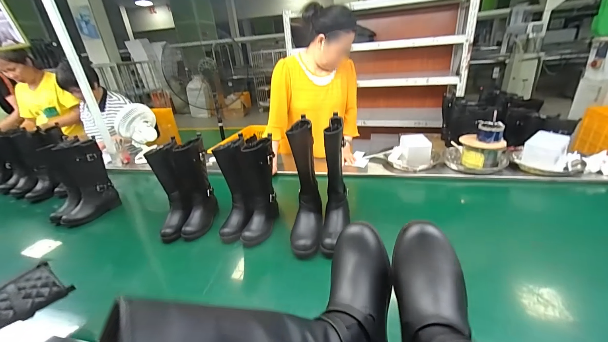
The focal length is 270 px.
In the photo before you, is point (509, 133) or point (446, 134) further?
point (446, 134)

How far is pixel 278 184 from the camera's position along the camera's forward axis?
1.351 m

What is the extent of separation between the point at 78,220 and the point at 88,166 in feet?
0.741

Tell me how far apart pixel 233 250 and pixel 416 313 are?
0.618 meters

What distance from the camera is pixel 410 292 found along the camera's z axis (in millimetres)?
342

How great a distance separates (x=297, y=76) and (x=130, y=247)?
111.7 cm

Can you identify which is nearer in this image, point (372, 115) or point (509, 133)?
point (509, 133)

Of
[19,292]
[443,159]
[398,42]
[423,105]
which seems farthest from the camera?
[423,105]

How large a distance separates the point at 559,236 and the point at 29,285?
160.1 cm

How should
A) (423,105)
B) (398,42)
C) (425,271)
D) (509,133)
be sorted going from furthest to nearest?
(423,105) → (398,42) → (509,133) → (425,271)

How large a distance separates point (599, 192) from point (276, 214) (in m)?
1.274

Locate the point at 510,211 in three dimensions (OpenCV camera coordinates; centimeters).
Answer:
(88.7, 17.5, 114.6)

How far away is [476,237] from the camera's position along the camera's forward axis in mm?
1255

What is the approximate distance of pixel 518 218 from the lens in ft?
3.689

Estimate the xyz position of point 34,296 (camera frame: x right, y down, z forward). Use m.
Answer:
(-0.547, 0.254, 0.541)

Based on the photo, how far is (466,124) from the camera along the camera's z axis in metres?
1.353

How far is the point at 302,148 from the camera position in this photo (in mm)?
767

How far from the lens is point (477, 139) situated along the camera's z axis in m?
1.088

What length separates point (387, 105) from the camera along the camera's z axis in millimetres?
2612

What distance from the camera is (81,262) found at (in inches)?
42.36

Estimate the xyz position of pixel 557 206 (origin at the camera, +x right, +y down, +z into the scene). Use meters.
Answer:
(0.994, 0.141, 1.045)

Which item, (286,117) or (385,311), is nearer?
(385,311)

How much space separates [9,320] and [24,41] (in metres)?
1.267
